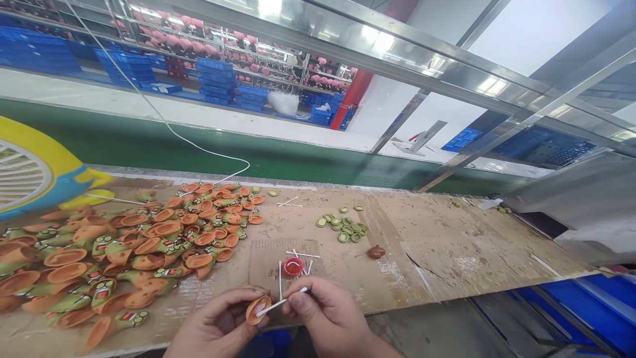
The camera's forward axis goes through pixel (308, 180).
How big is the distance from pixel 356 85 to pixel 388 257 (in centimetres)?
184.8

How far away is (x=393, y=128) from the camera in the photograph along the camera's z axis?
2.785ft

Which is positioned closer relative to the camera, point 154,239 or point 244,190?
point 154,239

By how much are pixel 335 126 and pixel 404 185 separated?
3.992 feet

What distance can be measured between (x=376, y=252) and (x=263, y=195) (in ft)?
1.18

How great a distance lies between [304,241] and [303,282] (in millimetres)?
185

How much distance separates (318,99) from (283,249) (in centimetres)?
596.1

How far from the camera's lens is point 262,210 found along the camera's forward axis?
16.84 inches

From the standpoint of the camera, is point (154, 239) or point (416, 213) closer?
point (154, 239)

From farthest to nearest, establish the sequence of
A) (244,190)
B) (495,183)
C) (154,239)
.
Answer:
(495,183) → (244,190) → (154,239)

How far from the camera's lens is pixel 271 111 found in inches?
128.20

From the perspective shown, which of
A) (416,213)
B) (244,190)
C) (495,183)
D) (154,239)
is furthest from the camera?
(495,183)

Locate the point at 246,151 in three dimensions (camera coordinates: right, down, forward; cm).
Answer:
(-26.5, -16.3, 66.7)

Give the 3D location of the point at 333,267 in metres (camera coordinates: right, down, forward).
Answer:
(0.056, 0.253, 0.342)

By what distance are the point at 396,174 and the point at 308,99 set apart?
15.610ft

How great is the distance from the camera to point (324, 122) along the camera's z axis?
11.069 ft

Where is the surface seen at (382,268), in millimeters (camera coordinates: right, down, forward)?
(177, 276, 368)

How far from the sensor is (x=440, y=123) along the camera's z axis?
1.05m

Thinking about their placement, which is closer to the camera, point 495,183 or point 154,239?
point 154,239

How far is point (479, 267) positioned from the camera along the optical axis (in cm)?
44.2

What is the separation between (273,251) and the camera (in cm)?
34.1

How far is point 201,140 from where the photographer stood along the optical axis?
652mm

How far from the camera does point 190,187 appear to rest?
412 millimetres
